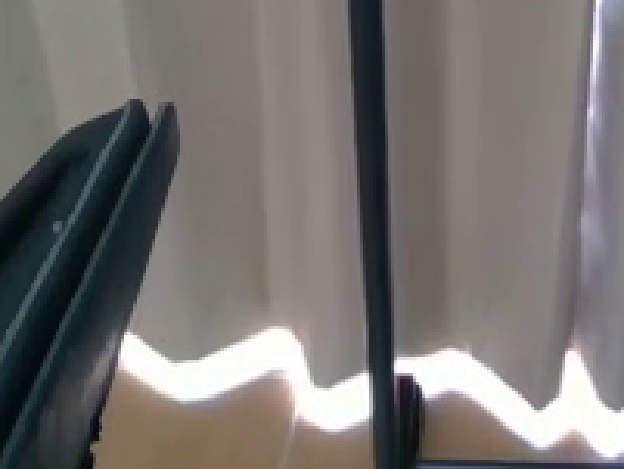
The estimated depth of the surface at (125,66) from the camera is 90 centimetres.
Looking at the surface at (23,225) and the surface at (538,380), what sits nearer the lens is the surface at (23,225).
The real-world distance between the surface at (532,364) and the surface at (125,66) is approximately 49 centimetres.
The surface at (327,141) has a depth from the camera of 91 centimetres.
